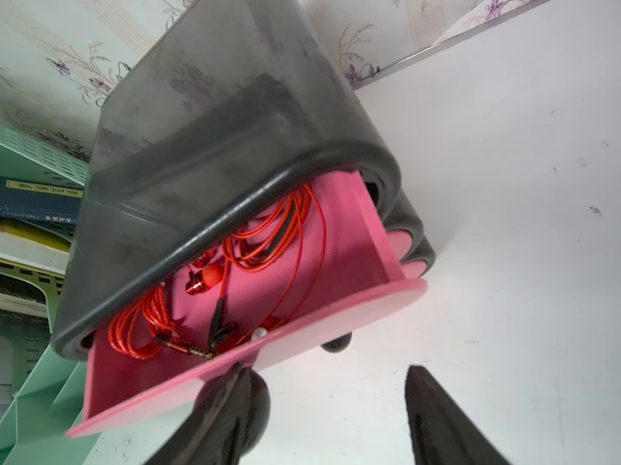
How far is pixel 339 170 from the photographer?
92 mm

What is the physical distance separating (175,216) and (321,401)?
20.7cm

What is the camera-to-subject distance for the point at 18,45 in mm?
356

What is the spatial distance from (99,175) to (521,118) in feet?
1.099

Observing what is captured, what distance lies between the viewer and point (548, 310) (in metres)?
0.176

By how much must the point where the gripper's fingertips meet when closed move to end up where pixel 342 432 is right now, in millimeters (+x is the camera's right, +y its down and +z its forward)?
(22, 107, 125)

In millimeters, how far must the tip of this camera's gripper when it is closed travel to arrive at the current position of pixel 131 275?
88

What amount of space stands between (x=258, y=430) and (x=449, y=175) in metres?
0.243

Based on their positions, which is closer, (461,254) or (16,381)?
(461,254)

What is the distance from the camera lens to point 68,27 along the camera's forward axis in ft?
1.103

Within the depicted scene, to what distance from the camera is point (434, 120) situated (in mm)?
270

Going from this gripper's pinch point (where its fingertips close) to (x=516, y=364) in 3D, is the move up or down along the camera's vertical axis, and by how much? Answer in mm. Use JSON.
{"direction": "down", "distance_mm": 36}

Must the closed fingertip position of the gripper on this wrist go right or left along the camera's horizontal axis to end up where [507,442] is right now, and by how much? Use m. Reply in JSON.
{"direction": "right", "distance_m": 0.125}

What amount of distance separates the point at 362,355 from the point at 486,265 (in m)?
0.126

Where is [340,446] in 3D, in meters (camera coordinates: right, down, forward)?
(0.026, 0.167, 0.217)

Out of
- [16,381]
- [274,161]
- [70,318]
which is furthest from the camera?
[16,381]

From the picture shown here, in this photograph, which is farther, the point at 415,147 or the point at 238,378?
the point at 415,147

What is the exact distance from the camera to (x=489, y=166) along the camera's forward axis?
0.227 m

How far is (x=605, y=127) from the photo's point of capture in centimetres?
19.3

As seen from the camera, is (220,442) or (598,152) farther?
(598,152)

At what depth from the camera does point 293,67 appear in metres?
0.110

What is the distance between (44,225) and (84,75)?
0.209 m

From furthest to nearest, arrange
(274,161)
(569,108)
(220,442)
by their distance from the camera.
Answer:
(569,108), (274,161), (220,442)

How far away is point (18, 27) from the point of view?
1.108 ft

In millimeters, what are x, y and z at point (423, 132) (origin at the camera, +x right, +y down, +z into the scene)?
(121, -100, 272)

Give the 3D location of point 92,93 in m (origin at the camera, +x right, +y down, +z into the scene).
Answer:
(-0.331, -0.198, 0.412)

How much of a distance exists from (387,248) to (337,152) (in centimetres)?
3.4
